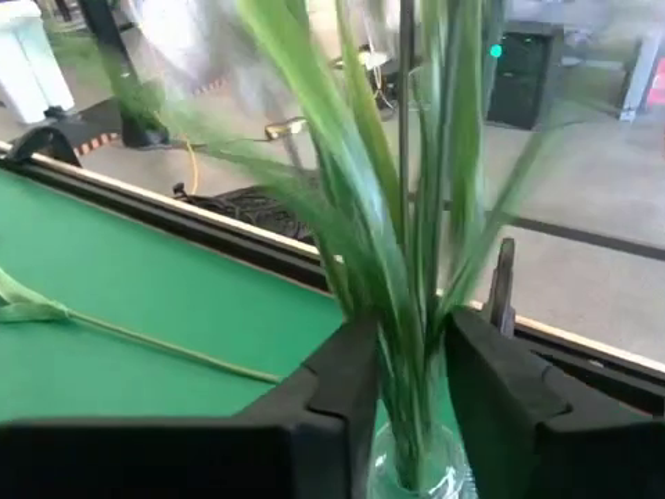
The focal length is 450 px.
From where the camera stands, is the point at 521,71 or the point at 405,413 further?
the point at 521,71

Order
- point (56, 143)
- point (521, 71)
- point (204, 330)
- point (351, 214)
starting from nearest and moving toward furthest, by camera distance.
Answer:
point (351, 214), point (204, 330), point (56, 143), point (521, 71)

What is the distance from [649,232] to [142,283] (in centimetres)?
185.6

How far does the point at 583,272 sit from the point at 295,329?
146.9 cm

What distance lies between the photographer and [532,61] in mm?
2219

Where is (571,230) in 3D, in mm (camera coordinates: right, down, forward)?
(937, -73, 1678)

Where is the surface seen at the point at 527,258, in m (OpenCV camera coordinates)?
(0.714, 0.033, 1.585)

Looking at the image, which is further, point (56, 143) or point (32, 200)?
point (56, 143)

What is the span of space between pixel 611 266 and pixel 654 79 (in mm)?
1470

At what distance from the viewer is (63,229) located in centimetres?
48.0

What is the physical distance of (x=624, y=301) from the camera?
4.513 ft

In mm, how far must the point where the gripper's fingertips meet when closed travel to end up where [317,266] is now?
276

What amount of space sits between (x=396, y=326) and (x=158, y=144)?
9.696ft

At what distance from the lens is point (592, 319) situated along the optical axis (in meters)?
1.33

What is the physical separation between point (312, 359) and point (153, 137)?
3035 millimetres

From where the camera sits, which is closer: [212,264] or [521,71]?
[212,264]

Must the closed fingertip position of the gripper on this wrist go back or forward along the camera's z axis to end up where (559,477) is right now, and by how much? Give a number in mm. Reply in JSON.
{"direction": "back", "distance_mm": 56}

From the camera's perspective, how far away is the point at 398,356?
0.348 feet

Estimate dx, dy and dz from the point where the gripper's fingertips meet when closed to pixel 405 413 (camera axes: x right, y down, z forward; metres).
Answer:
(-0.001, 0.022, 0.004)

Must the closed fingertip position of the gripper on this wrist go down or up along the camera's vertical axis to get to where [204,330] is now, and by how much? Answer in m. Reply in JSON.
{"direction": "down", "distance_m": 0.043}

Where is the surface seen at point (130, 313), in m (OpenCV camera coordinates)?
(-0.162, 0.052, 0.374)

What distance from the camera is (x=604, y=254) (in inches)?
61.35

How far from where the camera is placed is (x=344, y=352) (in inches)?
3.10

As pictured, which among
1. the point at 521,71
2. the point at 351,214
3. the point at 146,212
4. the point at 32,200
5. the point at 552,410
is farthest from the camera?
the point at 521,71

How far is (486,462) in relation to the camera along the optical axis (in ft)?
0.25

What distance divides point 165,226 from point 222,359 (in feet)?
0.64

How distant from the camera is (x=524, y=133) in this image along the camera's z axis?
2.41 metres
